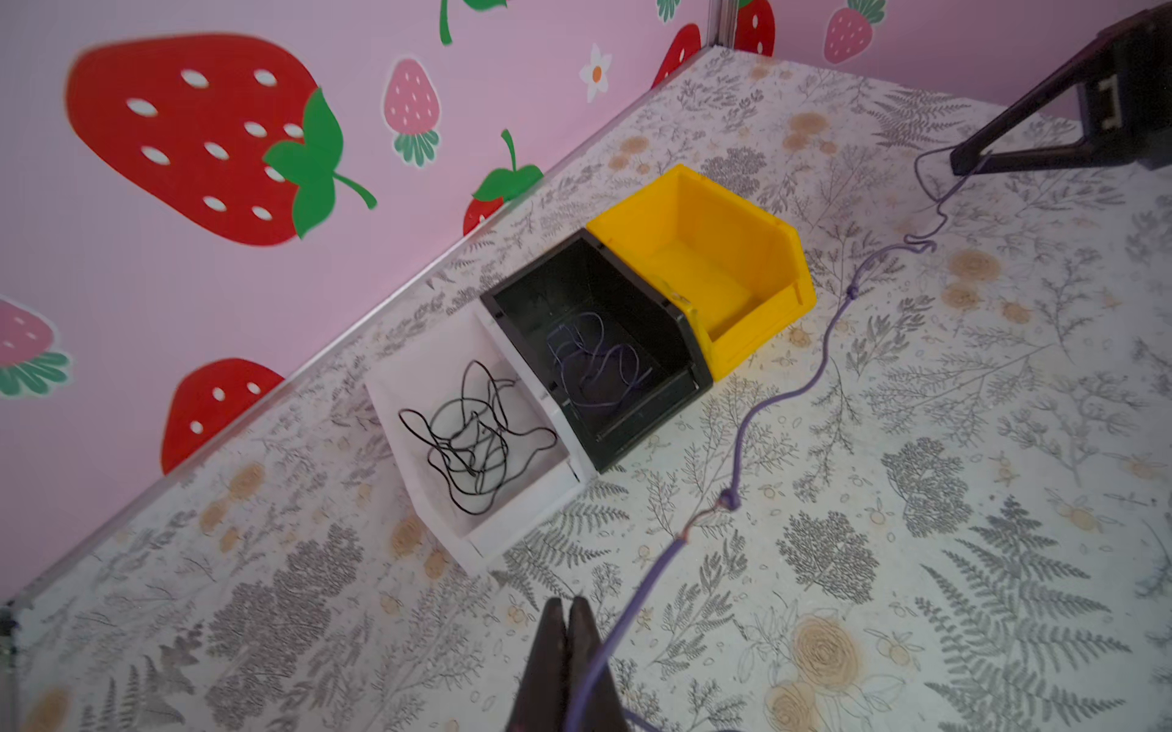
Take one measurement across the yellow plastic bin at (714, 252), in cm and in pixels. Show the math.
Physical size: about 18.3 cm
Opposite edges: (652, 183), (778, 332)
Size in the image = sqrt((778 - 652)^2 + (332 - 183)^2) = 195 px
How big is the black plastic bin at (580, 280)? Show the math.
Physical size: about 18.2 cm
Opposite edges: (545, 253), (661, 423)
Size in the image = sqrt((661 - 545)^2 + (423 - 253)^2) = 206 px
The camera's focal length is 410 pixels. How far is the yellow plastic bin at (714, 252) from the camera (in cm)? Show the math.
Depth = focal length * physical size / size in the image = 410 * 18.3 / 195 = 38.5 cm
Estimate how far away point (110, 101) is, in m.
0.31
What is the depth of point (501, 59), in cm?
47.4
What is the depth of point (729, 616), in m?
0.28
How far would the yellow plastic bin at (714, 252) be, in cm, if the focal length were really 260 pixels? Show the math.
Depth = focal length * physical size / size in the image = 260 * 18.3 / 195 = 24.4 cm
